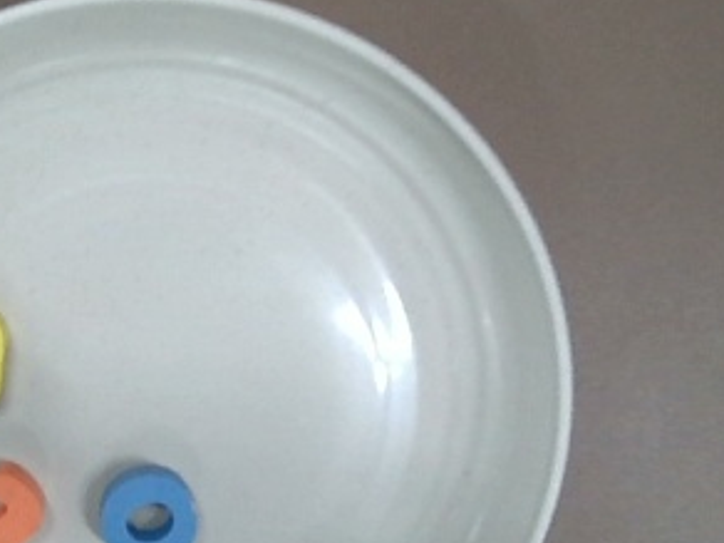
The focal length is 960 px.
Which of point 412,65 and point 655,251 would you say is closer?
point 412,65

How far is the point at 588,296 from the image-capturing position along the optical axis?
0.27 metres

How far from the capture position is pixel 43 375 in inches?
8.87

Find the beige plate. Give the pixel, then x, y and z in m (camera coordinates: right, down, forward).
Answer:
(452, 224), at (0.021, -0.011, 0.237)

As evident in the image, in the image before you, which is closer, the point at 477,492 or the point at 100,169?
the point at 100,169

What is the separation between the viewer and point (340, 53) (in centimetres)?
21.7

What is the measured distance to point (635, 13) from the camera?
10.18 inches

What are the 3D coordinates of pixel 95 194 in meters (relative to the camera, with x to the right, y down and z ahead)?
(-0.063, -0.018, 0.222)

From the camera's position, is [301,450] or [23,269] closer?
[23,269]

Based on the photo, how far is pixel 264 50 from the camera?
0.714 ft

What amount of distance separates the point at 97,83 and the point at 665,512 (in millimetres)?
194

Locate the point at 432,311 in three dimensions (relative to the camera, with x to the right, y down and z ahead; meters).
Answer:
(0.017, 0.010, 0.244)

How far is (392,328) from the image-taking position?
9.64 inches

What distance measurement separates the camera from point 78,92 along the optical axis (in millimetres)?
211

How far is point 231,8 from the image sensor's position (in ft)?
0.68

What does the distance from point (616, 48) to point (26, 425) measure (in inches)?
6.93

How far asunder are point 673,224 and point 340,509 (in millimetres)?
116

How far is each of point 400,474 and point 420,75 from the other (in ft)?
0.33
